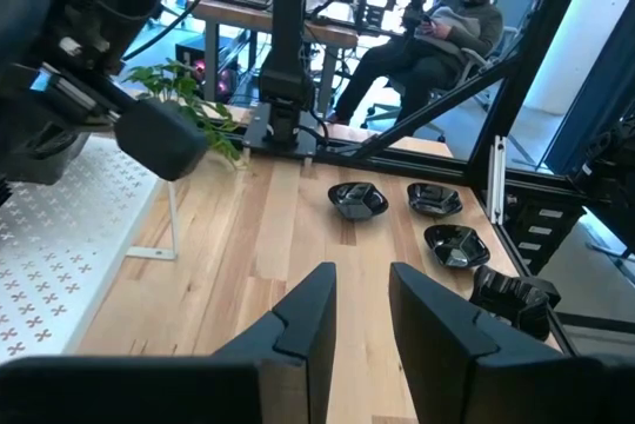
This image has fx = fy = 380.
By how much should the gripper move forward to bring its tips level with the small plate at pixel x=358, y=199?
The small plate at pixel x=358, y=199: 42.8 centimetres.
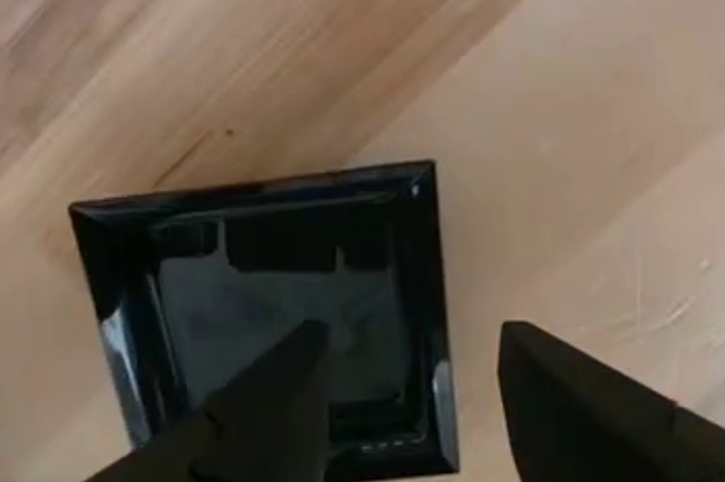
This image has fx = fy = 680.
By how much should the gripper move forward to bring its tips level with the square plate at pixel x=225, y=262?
The square plate at pixel x=225, y=262: 1.7 centimetres.
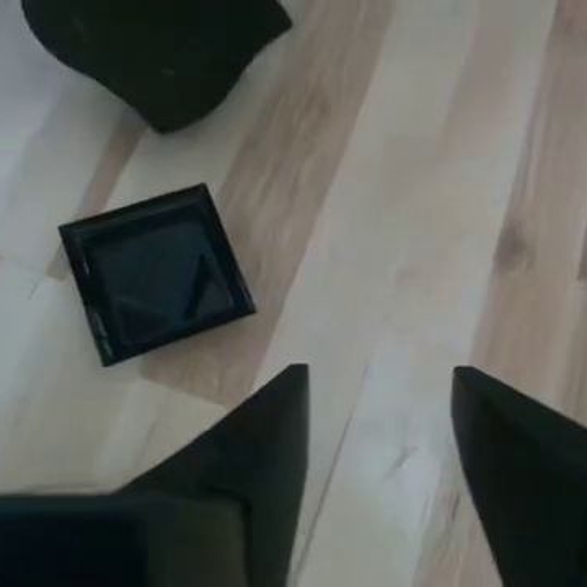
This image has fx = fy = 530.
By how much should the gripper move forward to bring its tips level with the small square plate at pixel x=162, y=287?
The small square plate at pixel x=162, y=287: 11.4 centimetres.
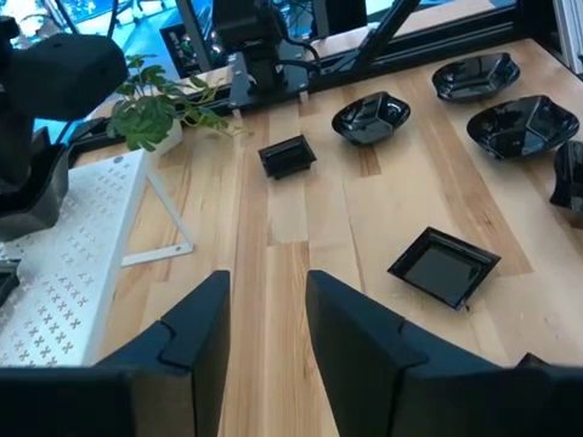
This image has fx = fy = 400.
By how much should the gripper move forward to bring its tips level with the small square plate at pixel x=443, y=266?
The small square plate at pixel x=443, y=266: 20.3 centimetres.
